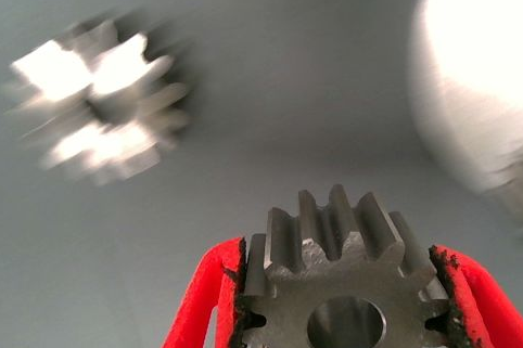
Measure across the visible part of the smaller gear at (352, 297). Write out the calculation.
True span ≈ 3.8 cm
Opposite edges: (244, 294), (447, 300)
Span in the image = √((447 - 244)² + (300 - 294)²) = 203 px
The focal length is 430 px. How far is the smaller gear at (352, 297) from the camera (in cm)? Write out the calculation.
Distance from the camera = focal length · true span / span in the image = 430 · 3.8 / 203 = 8.0 cm
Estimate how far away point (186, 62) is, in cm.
15.6
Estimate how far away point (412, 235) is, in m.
0.087
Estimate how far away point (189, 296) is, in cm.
7.6
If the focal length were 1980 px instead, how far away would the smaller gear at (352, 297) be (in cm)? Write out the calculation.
Distance from the camera = focal length · true span / span in the image = 1980 · 3.8 / 203 = 37.1 cm
